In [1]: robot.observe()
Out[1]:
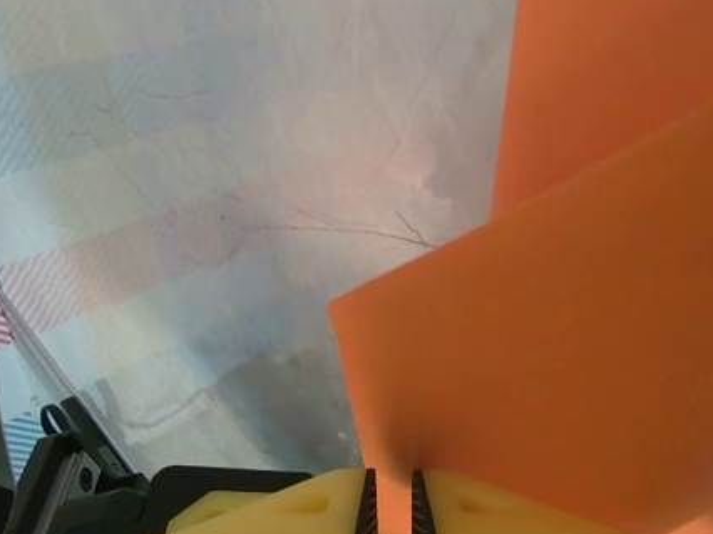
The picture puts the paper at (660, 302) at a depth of 65mm.
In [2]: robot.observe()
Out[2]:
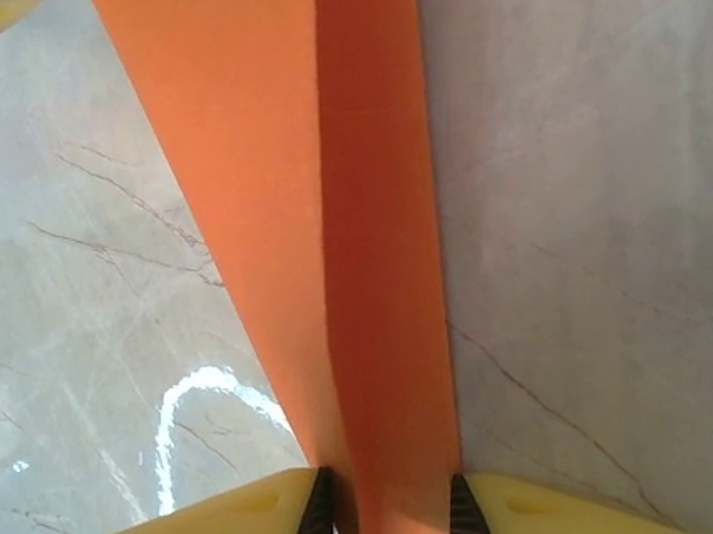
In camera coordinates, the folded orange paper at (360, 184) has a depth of 82mm.
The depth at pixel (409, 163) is 79mm.
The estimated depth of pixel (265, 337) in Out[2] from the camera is 101mm.
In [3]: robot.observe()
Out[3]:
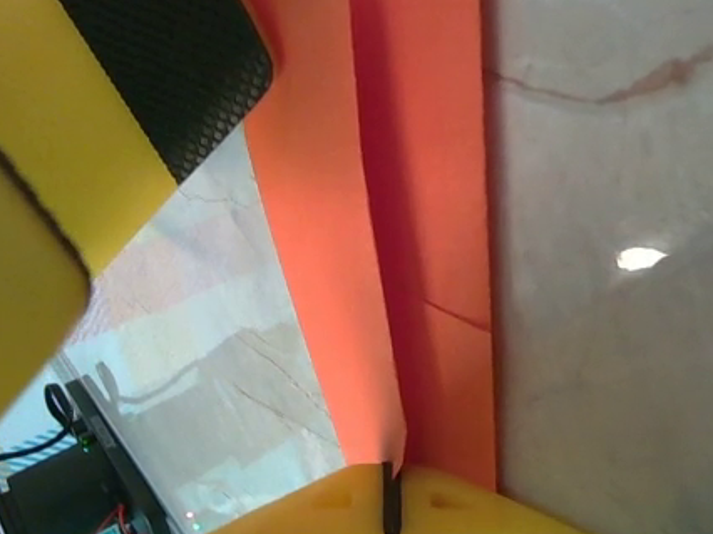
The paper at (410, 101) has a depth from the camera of 66mm.
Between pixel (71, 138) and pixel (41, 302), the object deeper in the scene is pixel (71, 138).
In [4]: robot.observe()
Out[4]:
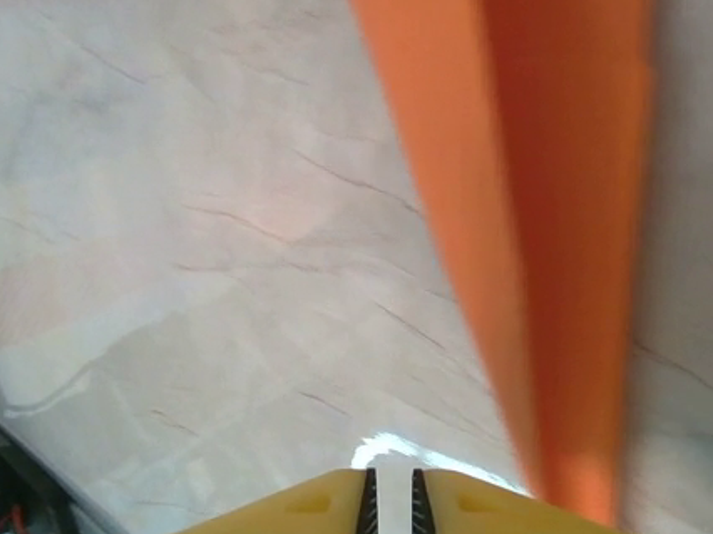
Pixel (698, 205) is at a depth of 80mm.
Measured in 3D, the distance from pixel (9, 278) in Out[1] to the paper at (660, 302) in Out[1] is 566mm.
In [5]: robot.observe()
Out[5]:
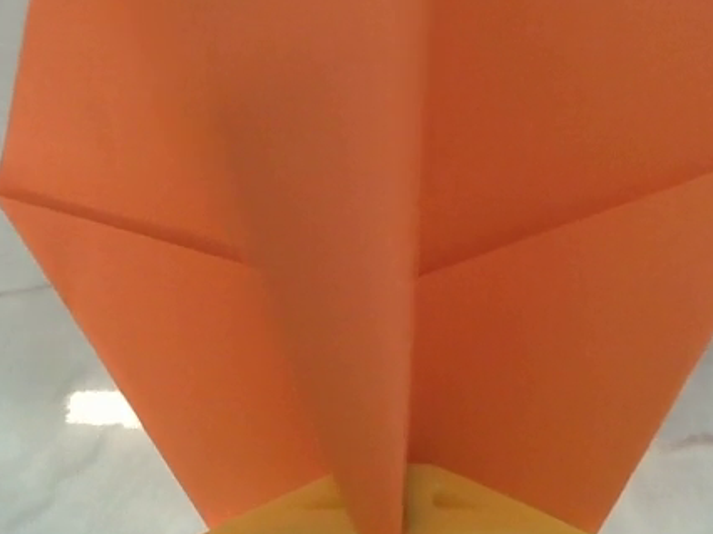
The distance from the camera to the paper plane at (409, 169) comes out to 92mm.
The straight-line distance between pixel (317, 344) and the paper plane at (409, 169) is 30mm.
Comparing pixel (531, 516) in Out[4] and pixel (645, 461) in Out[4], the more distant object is pixel (645, 461) in Out[4].
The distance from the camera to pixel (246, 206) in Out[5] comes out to 96mm.
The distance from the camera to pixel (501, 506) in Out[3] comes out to 76mm.
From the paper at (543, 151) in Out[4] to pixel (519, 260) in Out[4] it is 17mm.
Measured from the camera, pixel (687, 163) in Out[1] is 60mm away.
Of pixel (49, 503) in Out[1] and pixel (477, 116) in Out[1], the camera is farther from pixel (49, 503) in Out[1].
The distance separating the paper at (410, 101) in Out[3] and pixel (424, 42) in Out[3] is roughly 6mm.
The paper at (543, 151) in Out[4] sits 89mm from the camera.
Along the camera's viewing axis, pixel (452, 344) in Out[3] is 76mm out.
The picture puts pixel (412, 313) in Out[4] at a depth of 124mm.
